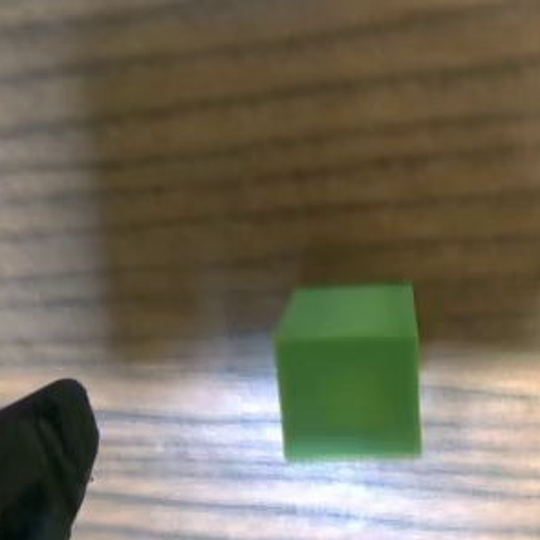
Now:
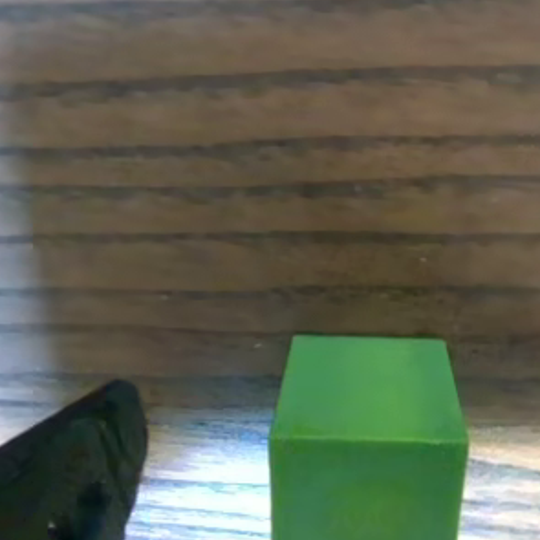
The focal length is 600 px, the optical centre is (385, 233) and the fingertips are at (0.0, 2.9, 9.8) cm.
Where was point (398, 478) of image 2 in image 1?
[364, 364]
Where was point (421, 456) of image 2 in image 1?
[384, 345]
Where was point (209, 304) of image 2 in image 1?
[231, 272]
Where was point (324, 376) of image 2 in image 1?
[313, 305]
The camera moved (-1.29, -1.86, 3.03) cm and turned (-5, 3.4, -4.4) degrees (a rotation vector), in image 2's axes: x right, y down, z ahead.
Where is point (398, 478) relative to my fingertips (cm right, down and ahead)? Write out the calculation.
Same point in image 1: (364, 364)
Lens distortion: small
With the camera's turn undone = (364, 364) rotated by (5, -3.4, 4.4) degrees = (321, 307)
Disparity in y = 307 - 478 = -171 px
Pixels from centre = 307 - 233 = 74 px
Depth = (focal length · move down - pixels from centre · move ahead) / disparity = (600 · (-1.86) - 74 · 3.03) / (-171) = (-1116 - 224.22) / (-171) = -1340.22 / (-171) = 7.8 cm
Right of the camera = (x - centre x) · depth / focal length = (398 - 385) · 7.8 / 600 = 0.2 cm
Down from the camera = (y - centre y) · depth / focal length = (478 - 233) · 7.8 / 600 = 3.2 cm
From the fingertips = (right, down, depth) - fingertips = (0.2, 3.2, 7.8) - (0.0, 2.9, 9.8) = (0.2, 0.3, -2.0) cm
Would the fingertips close on that exact spot? yes
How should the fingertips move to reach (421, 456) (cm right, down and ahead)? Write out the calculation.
Same point in image 1: (384, 345)
Lens distortion: small
With the camera's turn undone = (384, 345) rotated by (5, -3.4, 4.4) degrees = (342, 290)
Disparity in y = 290 - 456 = -166 px
Pixels from centre = 290 - 233 = 57 px
Depth = (focal length · move down - pixels from centre · move ahead) / disparity = (600 · (-1.86) - 57 · 3.03) / (-166) = (-1116 - 172.71) / (-166) = -1288.71 / (-166) = 7.8 cm
Right of the camera = (x - centre x) · depth / focal length = (421 - 385) · 7.8 / 600 = 0.5 cm
Down from the camera = (y - centre y) · depth / focal length = (456 - 233) · 7.8 / 600 = 2.9 cm
From the fingertips = (right, down, depth) - fingertips = (0.5, 2.9, 7.8) - (0.0, 2.9, 9.8) = (0.5, 0.0, -2.0) cm
Would the fingertips close on that exact spot? maybe
